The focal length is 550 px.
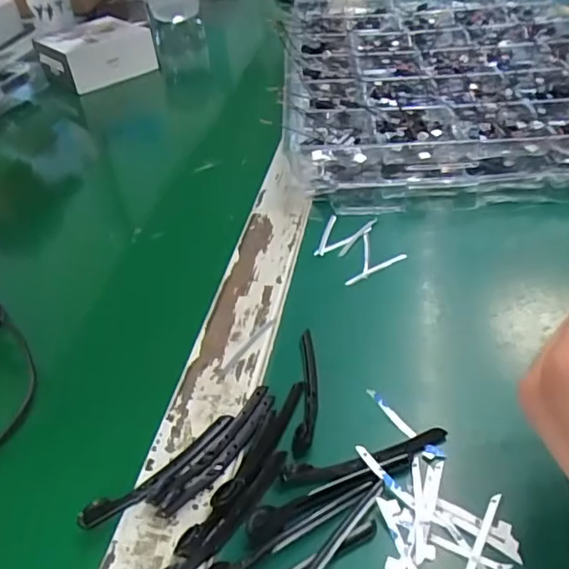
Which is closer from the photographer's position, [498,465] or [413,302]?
[498,465]

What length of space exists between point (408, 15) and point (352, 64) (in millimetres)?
176

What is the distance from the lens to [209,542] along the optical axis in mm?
209

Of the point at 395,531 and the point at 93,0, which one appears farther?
the point at 93,0

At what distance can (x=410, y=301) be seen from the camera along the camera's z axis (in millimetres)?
311

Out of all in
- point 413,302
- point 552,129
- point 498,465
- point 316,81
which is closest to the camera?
point 498,465

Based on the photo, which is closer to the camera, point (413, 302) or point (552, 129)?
point (413, 302)

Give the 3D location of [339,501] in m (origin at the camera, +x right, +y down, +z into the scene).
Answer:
(0.022, 0.086, 0.217)

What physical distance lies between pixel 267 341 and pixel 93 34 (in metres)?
0.532

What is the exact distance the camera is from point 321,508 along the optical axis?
0.216m

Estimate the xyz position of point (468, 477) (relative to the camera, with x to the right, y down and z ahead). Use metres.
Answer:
(0.075, 0.079, 0.225)

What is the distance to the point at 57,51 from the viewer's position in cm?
62.8

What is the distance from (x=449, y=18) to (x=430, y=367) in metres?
0.511

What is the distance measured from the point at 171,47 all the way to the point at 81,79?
0.946 ft

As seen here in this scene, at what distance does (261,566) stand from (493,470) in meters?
0.101

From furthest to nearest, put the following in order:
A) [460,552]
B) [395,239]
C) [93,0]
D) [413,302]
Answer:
[93,0] > [395,239] > [413,302] > [460,552]

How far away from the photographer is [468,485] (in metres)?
0.222

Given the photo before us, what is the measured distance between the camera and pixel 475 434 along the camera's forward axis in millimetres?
238

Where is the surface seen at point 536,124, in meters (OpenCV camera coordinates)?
(0.187, -0.119, 0.410)

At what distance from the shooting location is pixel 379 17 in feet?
2.131

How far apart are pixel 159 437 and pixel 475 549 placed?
0.454ft

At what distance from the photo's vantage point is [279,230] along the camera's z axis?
1.219 feet

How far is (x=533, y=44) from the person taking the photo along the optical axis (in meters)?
0.537
